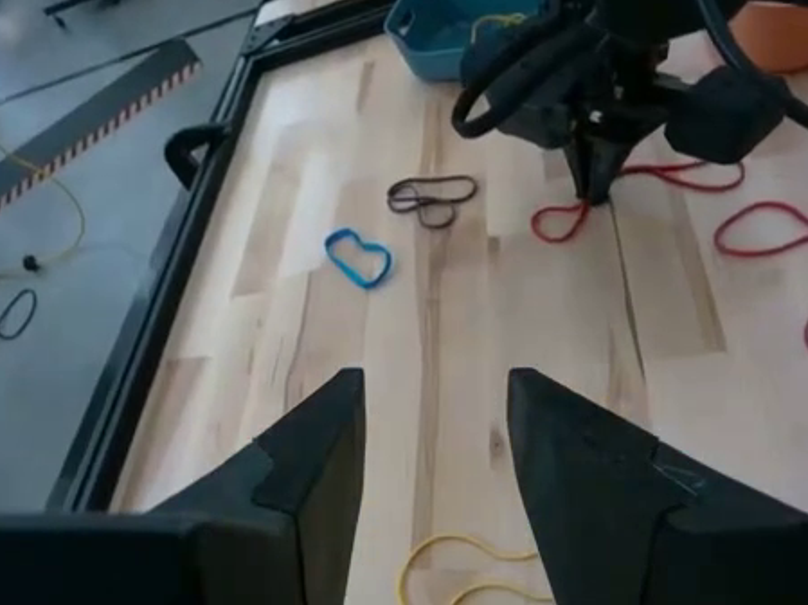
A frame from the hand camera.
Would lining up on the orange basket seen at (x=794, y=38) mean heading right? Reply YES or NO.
YES

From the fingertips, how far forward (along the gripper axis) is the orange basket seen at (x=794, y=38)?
The forward offset of the orange basket seen at (x=794, y=38) from the gripper's fingertips along the approach axis is 32 cm.

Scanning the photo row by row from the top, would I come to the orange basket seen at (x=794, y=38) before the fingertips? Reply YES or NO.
YES.

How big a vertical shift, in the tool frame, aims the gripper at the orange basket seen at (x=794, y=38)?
The gripper's vertical error to the orange basket seen at (x=794, y=38), expressed in its own frame, is 8 cm up.

